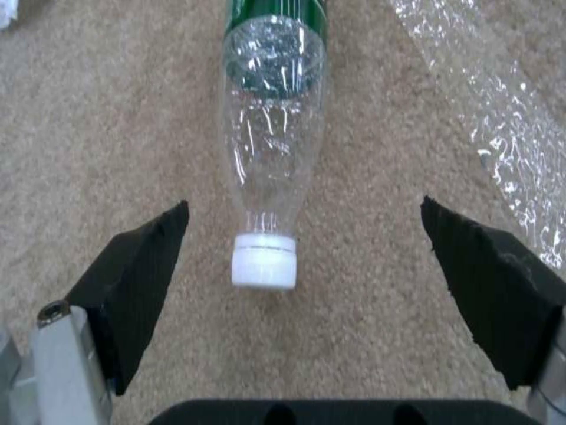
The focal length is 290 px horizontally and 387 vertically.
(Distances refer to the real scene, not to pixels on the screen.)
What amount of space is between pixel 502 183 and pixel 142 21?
0.889 ft

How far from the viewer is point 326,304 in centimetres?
16.4

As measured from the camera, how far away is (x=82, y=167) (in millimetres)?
215

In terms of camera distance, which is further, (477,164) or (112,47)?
(112,47)

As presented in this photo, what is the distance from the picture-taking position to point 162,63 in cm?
22.2

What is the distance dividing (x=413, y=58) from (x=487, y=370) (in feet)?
0.465

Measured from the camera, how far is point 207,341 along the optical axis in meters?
0.172

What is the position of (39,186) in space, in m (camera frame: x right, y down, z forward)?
(-0.188, -0.016, 0.220)

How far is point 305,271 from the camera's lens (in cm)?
16.9

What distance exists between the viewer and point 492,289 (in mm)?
85

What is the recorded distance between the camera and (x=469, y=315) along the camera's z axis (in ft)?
0.311

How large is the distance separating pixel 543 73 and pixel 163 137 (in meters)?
0.243

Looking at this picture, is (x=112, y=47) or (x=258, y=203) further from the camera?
(x=112, y=47)

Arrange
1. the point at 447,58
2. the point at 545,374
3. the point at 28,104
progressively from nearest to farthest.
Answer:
the point at 545,374 < the point at 447,58 < the point at 28,104

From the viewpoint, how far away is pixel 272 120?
13.5cm

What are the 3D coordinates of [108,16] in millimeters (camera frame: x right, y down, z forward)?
(-149, -126, 243)

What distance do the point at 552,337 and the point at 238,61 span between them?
0.448ft

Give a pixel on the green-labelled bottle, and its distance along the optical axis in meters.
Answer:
(273, 130), 0.135 meters
